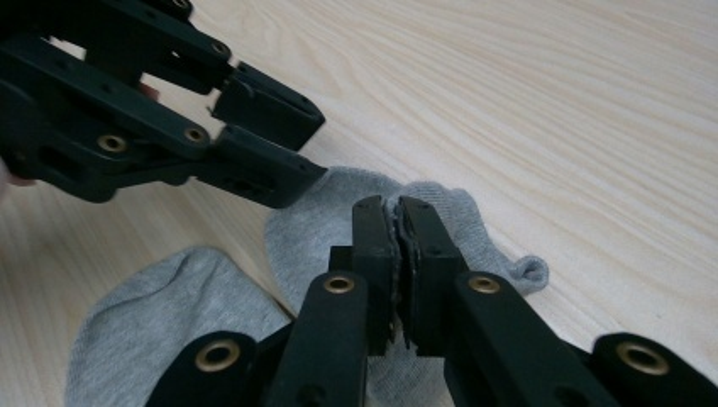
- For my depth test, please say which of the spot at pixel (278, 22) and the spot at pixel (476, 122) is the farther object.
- The spot at pixel (278, 22) is further away.
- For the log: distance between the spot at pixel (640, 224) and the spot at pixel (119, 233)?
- Close to 246 millimetres.
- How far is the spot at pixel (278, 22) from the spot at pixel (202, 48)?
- Looks like 149 millimetres.
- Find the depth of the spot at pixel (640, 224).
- Roughly 167 millimetres.
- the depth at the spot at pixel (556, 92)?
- About 214 millimetres from the camera.
